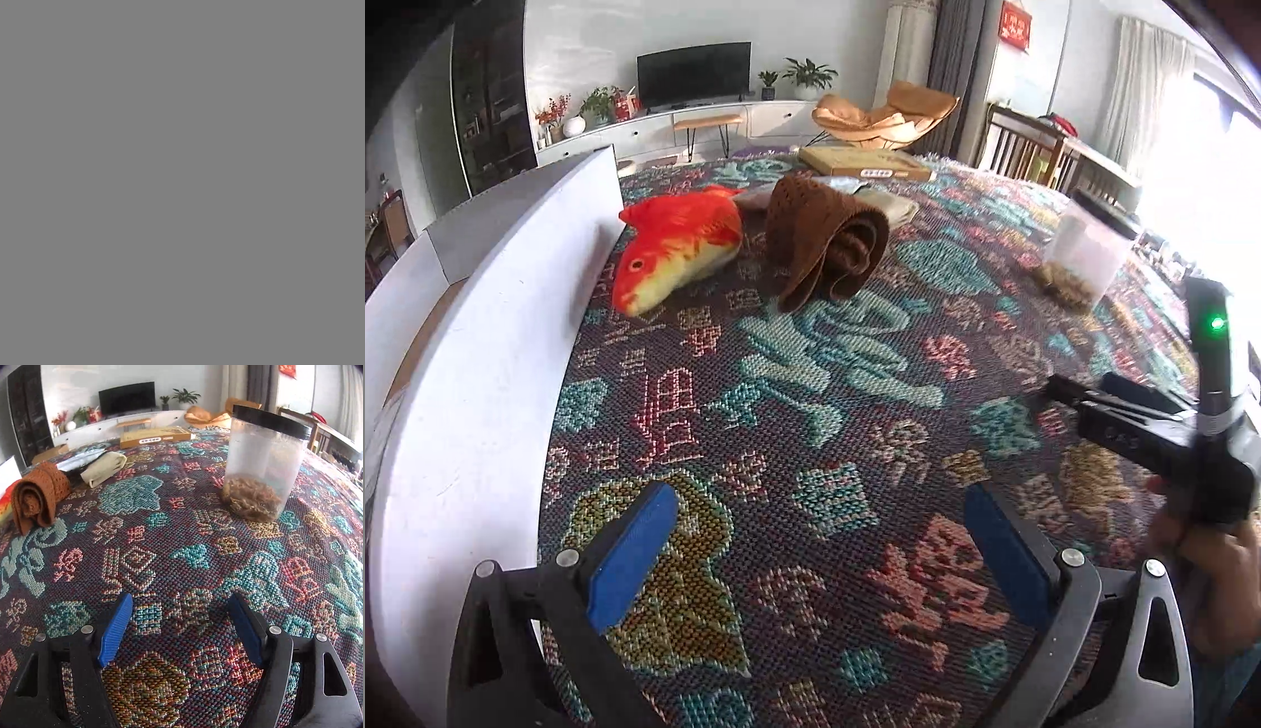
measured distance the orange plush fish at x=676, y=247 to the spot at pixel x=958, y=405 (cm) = 21.1
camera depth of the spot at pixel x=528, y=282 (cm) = 13.9
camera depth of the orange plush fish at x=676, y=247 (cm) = 20.7
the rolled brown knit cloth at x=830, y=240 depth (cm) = 19.1
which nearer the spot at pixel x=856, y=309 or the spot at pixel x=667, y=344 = spot at pixel x=667, y=344
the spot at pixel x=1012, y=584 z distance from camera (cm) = 7.0
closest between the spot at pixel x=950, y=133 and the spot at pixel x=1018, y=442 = spot at pixel x=1018, y=442
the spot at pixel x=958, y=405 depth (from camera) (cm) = 20.1
